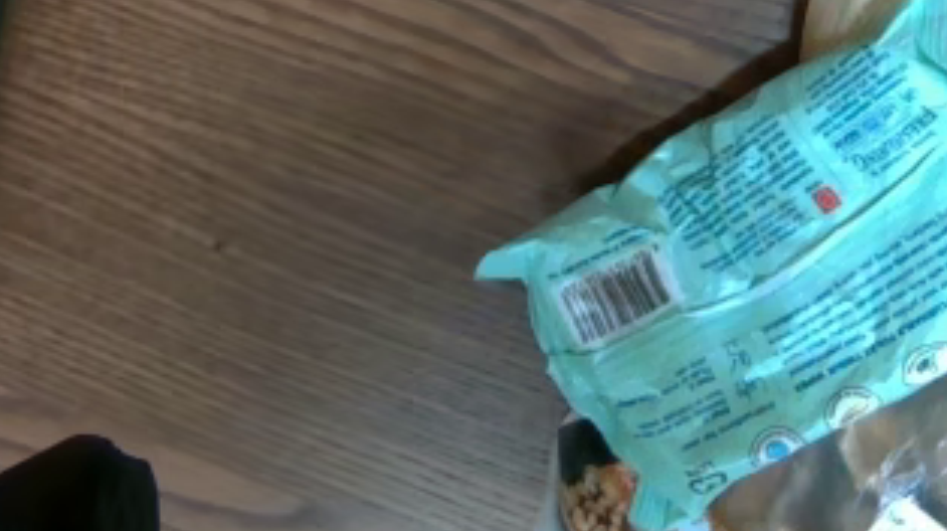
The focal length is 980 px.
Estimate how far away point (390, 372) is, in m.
0.28
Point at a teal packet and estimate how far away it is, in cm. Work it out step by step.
Position in the image: (842, 233)
Endpoints: (709, 119), (882, 402)
Apparent span = √((882 - 709)² + (402 - 119)²) = 332 px
Real span ≈ 7.3 cm
Depth = focal length · real span / apparent span = 980 · 7.3 / 332 = 21.5 cm
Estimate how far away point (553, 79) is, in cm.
26.1
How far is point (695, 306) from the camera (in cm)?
22.5
